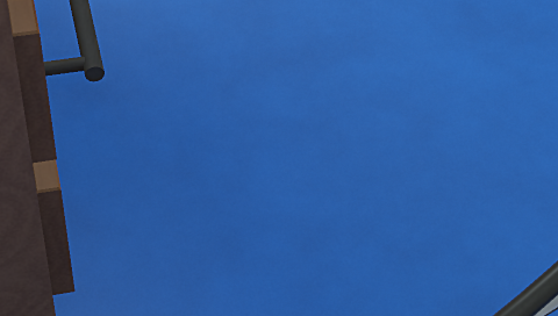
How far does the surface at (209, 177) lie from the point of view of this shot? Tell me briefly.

The surface at (209, 177) sits about 0.809 metres away.

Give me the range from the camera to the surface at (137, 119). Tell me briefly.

The depth is 0.842 metres.

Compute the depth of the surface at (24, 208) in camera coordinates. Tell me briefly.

Its depth is about 0.643 metres.

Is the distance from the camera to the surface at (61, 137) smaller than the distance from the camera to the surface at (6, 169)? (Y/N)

N

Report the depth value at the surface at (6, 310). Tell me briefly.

It's roughly 0.689 metres from the lens.

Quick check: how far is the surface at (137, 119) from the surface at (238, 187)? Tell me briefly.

My estimate is 0.082 metres.

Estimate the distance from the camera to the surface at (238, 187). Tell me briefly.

It's 0.804 metres away.

